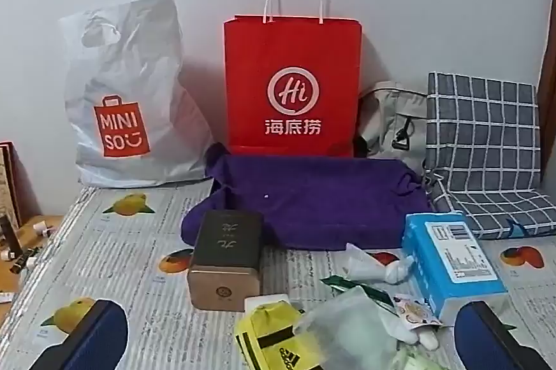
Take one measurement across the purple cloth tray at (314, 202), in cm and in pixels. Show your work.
Physical span ~ 33.8 cm
Edge pixels: (210, 194), (430, 204)
Span in the image = sqrt((430 - 210)**2 + (204 - 194)**2) = 220 px
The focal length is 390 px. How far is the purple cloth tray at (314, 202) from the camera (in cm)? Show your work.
Distance = focal length * physical span / span in the image = 390 * 33.8 / 220 = 59.9 cm
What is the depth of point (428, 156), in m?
0.64
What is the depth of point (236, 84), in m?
0.64
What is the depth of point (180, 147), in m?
0.62
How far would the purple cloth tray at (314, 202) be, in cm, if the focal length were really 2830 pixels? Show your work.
Distance = focal length * physical span / span in the image = 2830 * 33.8 / 220 = 434.8 cm
